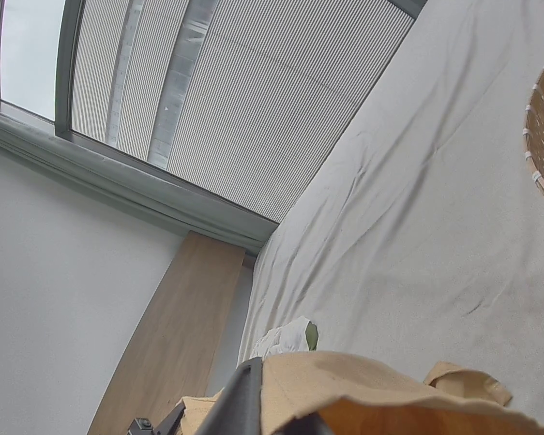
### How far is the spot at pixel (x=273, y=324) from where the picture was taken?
Around 85.4 cm.

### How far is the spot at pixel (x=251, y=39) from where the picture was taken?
Around 102.8 cm.

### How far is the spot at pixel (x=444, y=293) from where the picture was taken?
Around 31.0 cm.

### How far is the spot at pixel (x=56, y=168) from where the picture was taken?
Around 131.3 cm.

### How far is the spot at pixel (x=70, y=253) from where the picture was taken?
Around 115.4 cm.

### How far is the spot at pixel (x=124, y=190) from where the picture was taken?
Around 138.6 cm.

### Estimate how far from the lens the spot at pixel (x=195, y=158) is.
Around 142.4 cm.

